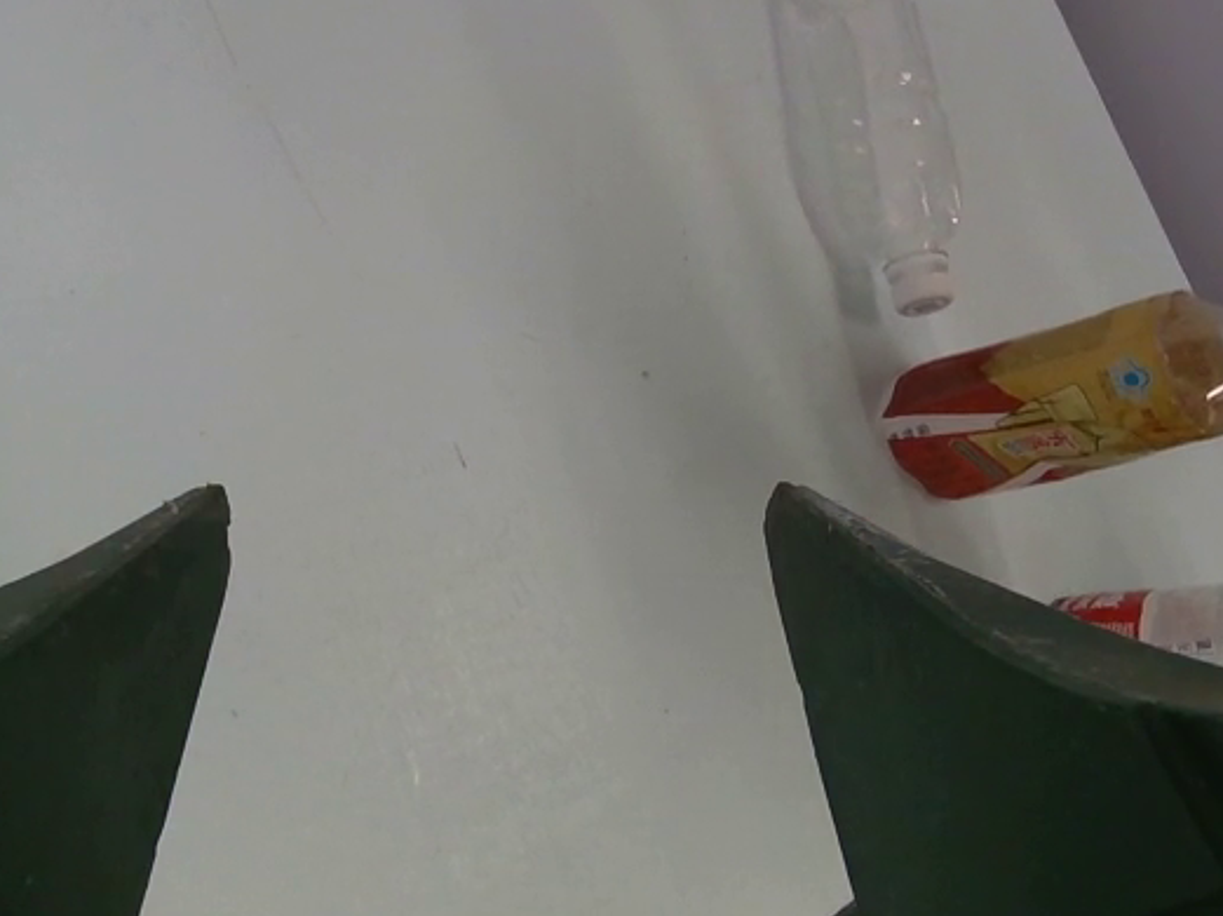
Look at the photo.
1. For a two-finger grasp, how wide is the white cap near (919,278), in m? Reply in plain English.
From the image, the width of the white cap near (919,278) is estimated at 0.028 meters.
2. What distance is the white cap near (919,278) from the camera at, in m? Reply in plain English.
The depth of the white cap near (919,278) is 0.471 meters.
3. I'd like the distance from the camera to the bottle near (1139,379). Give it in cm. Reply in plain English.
From the viewpoint of this photo, the bottle near (1139,379) is 38.2 centimeters away.
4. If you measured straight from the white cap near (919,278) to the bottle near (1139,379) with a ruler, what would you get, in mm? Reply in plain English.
The estimated distance from the bottle near (1139,379) to the white cap near (919,278) is 117 millimeters.
